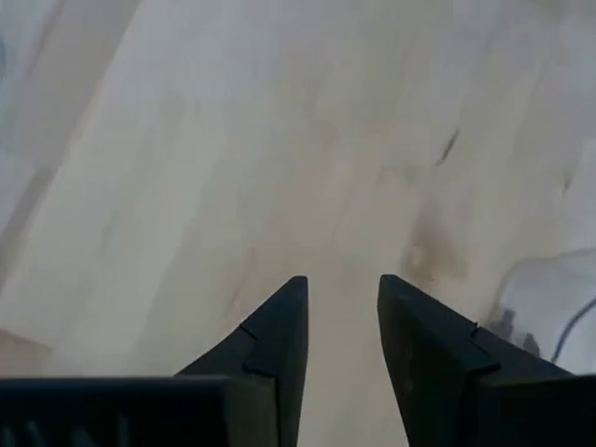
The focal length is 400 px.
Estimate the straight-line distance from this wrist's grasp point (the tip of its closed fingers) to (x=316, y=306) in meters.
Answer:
0.165

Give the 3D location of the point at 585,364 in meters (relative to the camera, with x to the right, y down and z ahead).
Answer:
(0.201, 0.099, 0.274)

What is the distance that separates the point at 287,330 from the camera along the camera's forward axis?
0.236ft

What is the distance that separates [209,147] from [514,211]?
218 millimetres

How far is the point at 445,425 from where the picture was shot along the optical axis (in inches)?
2.54

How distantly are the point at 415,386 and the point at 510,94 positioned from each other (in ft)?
0.905

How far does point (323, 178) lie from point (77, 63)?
187 mm

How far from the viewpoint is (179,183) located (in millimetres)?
274

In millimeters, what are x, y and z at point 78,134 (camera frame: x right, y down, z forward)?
(-149, -60, 275)

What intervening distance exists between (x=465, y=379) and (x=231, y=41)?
0.280 meters

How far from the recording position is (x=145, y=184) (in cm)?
27.4

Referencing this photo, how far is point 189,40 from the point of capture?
11.10 inches

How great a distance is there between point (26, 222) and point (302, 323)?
0.849 feet

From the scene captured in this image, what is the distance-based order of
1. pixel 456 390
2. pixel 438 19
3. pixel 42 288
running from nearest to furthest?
pixel 456 390, pixel 42 288, pixel 438 19

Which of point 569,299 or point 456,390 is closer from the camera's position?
point 456,390

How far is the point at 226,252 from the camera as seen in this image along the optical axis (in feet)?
0.892

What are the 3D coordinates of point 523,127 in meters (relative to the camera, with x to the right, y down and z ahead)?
(0.161, -0.069, 0.284)

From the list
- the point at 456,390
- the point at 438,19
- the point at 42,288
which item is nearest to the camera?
the point at 456,390

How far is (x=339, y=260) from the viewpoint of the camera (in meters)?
0.274

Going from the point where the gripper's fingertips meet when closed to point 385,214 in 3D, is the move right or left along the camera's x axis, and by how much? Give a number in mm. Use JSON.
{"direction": "right", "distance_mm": 49}

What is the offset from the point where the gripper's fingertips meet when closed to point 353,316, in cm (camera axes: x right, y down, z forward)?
(2.6, 4.2, 16.2)

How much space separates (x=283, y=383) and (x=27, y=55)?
0.314m

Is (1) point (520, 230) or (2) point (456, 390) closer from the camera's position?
(2) point (456, 390)

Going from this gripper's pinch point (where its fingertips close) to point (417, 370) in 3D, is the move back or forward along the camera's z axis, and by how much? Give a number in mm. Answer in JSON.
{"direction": "back", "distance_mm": 35}

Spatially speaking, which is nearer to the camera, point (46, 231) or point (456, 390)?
point (456, 390)

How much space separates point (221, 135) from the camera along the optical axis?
0.911 feet

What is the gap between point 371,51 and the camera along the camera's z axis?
285mm
